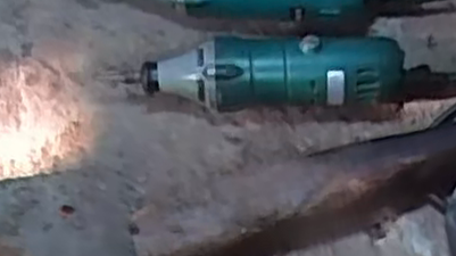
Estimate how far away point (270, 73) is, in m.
0.607
